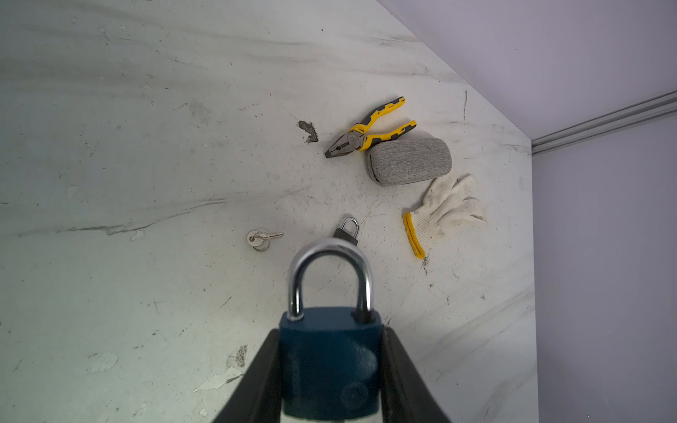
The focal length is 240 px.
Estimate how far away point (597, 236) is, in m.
0.508
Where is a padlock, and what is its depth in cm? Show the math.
Location: (330, 338)
Endpoints: (279, 328), (381, 330)
Size in pixels = √((381 - 279)² + (330 - 328)²) = 102 px
Physical size ≈ 3.6 cm
Depth = focal length · physical size / size in pixels = 240 · 3.6 / 102 = 8.5 cm
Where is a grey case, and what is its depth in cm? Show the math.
Location: (403, 162)
Endpoints: (406, 139), (411, 182)
Size in pixels = √((411 - 406)² + (182 - 139)²) = 43 px
Physical size ≈ 5.8 cm
Depth = focal length · physical size / size in pixels = 240 · 5.8 / 43 = 32.4 cm
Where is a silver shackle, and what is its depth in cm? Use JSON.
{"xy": [330, 245], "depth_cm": 8.5}
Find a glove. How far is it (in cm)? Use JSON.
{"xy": [450, 207], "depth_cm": 40.3}
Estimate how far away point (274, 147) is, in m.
0.279
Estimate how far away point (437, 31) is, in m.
0.450
